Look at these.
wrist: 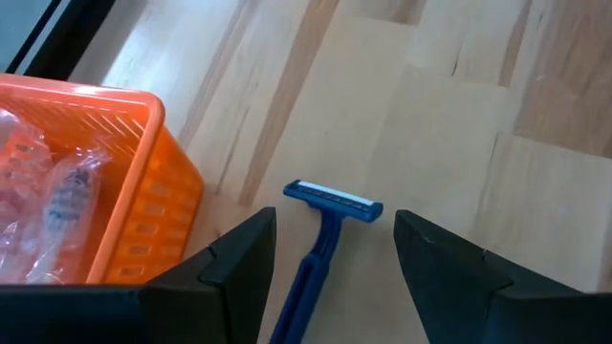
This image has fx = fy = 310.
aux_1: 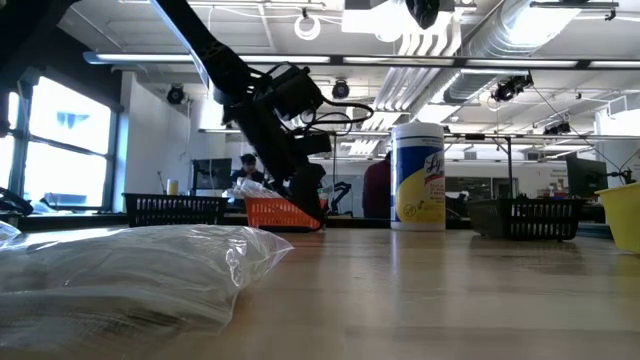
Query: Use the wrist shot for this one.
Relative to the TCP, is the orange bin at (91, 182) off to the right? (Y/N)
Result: N.
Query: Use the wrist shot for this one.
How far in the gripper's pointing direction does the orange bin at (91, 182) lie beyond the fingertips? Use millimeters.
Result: 39 mm.
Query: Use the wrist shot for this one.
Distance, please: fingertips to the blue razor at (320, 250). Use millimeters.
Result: 22 mm.
